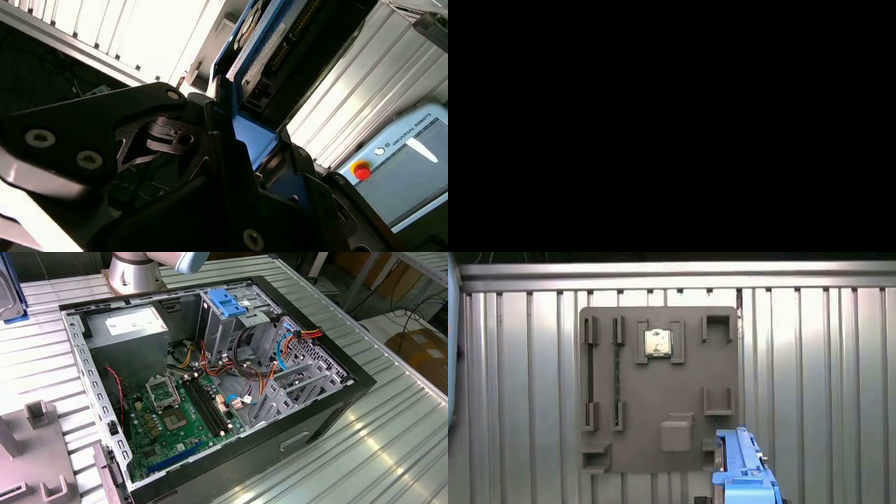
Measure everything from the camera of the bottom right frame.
Which would the camera see as farther away: the small chip near column 656, row 340 or the disk near column 745, row 500?
[A] the disk
[B] the small chip
B
what depth is the grey fixture plate near column 659, row 388 at
[A] 102 cm
[B] 48 cm
[C] 70 cm
B
The small chip near column 656, row 340 — how wide is it in reality?
[A] 3 cm
[B] 7 cm
A
